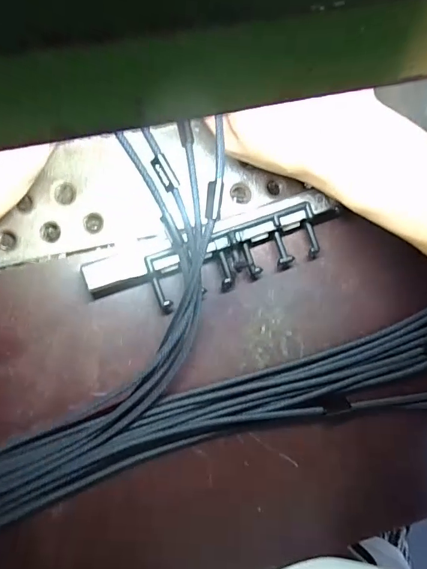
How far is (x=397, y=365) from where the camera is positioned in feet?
0.92

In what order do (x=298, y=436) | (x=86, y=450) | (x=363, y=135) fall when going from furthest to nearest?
(x=298, y=436), (x=86, y=450), (x=363, y=135)

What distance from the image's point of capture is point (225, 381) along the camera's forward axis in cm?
27.0

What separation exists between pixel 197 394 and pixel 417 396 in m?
0.15

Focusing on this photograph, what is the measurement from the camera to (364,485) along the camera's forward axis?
0.938 feet

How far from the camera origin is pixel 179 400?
0.26m

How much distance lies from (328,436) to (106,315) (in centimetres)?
16.5

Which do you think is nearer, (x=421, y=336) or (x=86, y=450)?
(x=86, y=450)

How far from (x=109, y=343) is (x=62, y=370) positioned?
1.25 inches

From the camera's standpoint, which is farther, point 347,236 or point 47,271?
point 347,236

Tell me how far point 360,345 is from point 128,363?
0.15 metres

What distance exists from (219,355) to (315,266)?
0.09 m

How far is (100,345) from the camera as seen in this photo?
0.26 meters

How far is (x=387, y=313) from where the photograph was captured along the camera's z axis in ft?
0.97

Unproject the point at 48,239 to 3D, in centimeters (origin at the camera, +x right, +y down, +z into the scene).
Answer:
(-10.0, -2.8, 25.8)

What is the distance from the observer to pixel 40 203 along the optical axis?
25.7 cm

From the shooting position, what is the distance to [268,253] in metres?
0.28

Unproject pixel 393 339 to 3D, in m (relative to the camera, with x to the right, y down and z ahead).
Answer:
(0.120, 0.037, 0.283)

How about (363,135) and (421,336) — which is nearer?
(363,135)

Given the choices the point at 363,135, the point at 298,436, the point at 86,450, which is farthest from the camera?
the point at 298,436

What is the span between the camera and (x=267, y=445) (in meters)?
0.28

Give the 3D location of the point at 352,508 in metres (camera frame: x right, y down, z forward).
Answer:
(0.093, 0.151, 0.286)

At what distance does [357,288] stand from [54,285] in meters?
0.20
